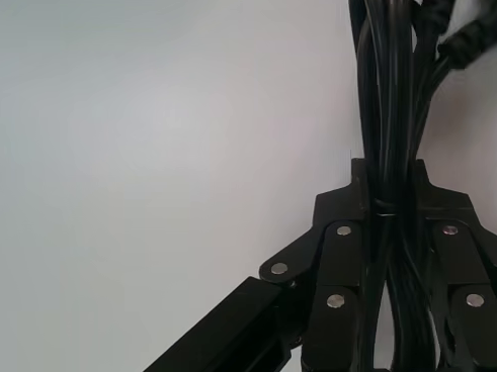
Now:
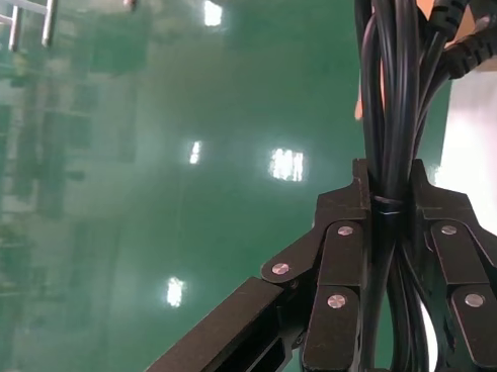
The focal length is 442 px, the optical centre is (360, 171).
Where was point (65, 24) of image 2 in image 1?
out of view
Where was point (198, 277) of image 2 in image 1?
out of view
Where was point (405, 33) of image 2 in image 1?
moved
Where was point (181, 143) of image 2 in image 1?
out of view
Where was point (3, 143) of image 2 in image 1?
out of view
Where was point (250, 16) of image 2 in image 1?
out of view
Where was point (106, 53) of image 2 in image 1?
out of view
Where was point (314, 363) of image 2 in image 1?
on the gripper
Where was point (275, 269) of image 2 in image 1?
on the gripper
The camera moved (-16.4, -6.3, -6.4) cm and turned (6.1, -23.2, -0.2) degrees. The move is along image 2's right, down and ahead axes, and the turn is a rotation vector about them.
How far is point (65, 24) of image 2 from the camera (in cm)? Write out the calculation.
In image 1: out of view, so can't triangulate
Depth ≈ 268.0 cm
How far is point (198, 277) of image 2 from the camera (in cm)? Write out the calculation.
In image 1: out of view, so can't triangulate
Depth ≈ 177.2 cm
